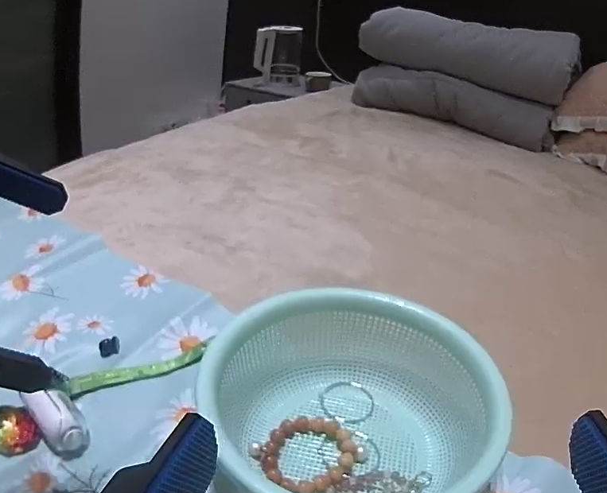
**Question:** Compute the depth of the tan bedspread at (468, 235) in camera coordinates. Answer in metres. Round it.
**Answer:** 0.68 metres

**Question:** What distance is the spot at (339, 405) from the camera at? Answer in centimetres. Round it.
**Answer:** 38 centimetres

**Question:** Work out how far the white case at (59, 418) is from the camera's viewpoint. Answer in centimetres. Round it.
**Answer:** 32 centimetres

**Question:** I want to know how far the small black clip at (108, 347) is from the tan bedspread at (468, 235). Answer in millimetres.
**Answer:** 502 millimetres

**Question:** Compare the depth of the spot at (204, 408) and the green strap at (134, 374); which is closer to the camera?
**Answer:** the spot at (204, 408)

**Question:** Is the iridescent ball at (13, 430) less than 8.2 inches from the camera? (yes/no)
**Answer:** no

